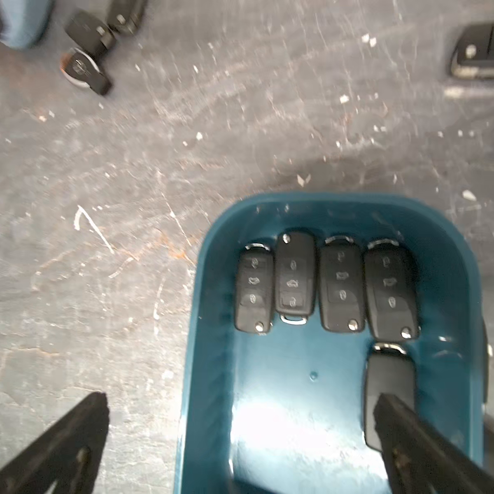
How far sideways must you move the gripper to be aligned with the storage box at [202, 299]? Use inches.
1.2in left, more or less.
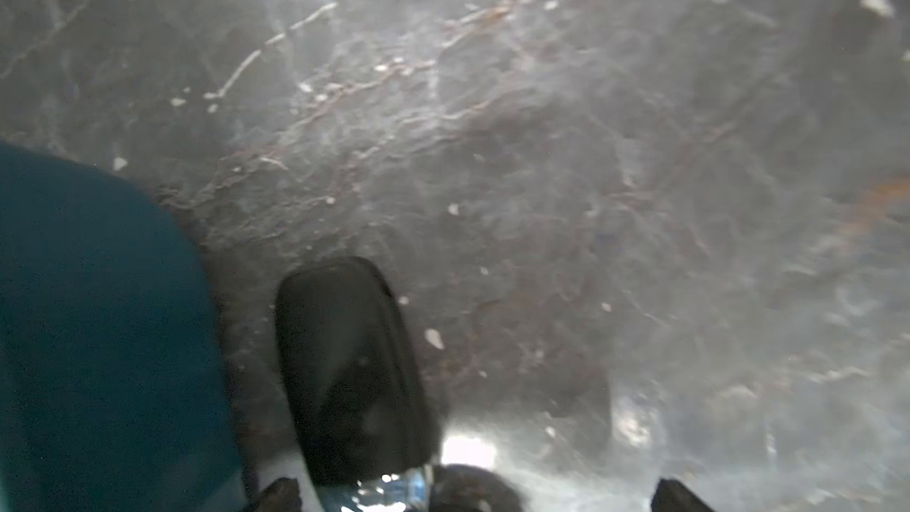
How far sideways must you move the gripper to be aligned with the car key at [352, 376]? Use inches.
1.4in left, more or less.
